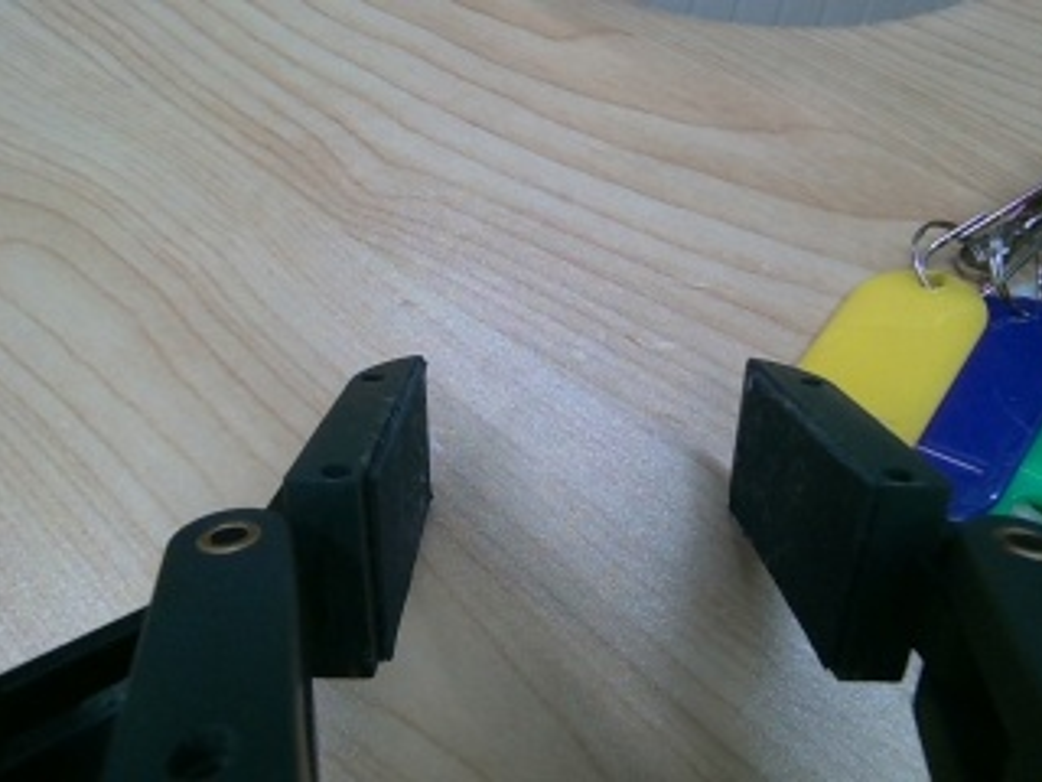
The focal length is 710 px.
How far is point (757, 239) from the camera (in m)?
0.13
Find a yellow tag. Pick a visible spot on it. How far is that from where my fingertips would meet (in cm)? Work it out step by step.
Where the fingertips would meet: at (582, 431), depth ≈ 11.2 cm
Yellow tag: at (890, 350), depth ≈ 11.4 cm
Ahead = object depth − fingertip depth = 11.4 − 11.2 = 0.2 cm
Right of the fingertips ≈ 5.0 cm
Down from the fingertips ≈ -1.3 cm
Straight-line distance = √(ahead² + right² + down²) = √(0.2² + 5.0² + (-1.3)²) = 5.2 cm
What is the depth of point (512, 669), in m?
0.10
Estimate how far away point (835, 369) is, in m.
0.11
